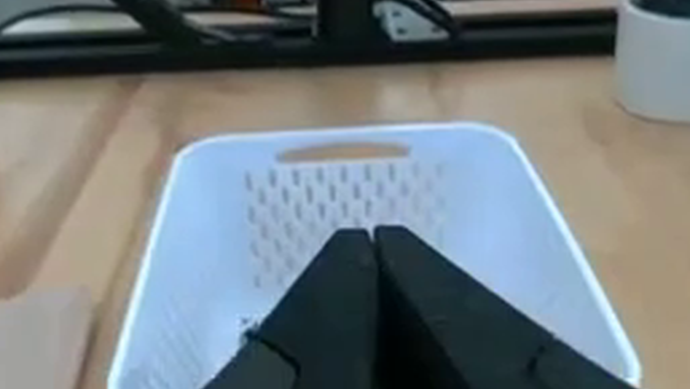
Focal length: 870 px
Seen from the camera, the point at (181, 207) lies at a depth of 36.5cm.
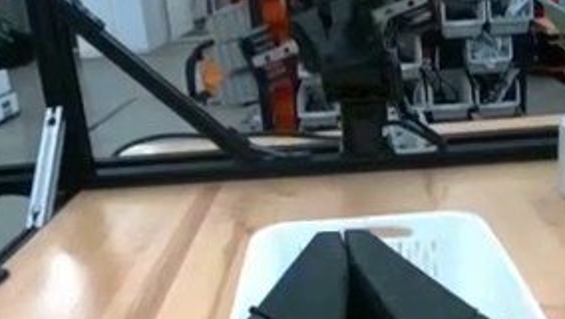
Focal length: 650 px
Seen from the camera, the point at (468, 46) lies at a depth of 253.2cm.
